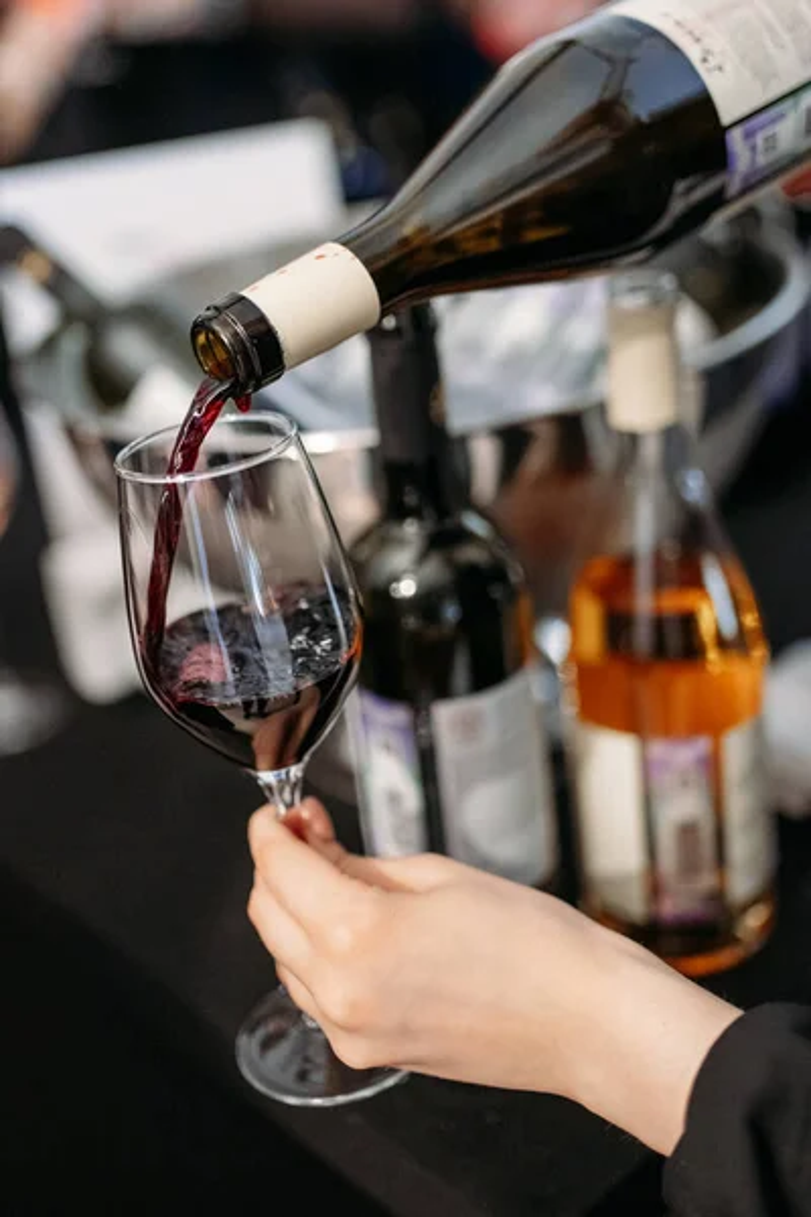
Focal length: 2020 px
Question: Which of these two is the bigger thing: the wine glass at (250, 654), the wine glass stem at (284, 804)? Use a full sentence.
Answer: Of the wine glass at (250, 654) and the wine glass stem at (284, 804), the bigger one in real life is the wine glass.

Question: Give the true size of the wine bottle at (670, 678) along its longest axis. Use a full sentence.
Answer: The actual length of the wine bottle at (670, 678) is close to 26.0 cm.

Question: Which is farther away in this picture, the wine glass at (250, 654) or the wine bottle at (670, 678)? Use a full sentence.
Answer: When the wine glass at (250, 654) and the wine bottle at (670, 678) are compared by camera distance, the farther is the wine bottle.

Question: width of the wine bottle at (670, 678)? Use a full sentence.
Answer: The wine bottle at (670, 678) is roughly 7.2 cm across.

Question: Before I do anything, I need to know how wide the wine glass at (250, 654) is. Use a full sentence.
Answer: To fit around the wine glass at (250, 654), the fingers should spread 7.2 cm.

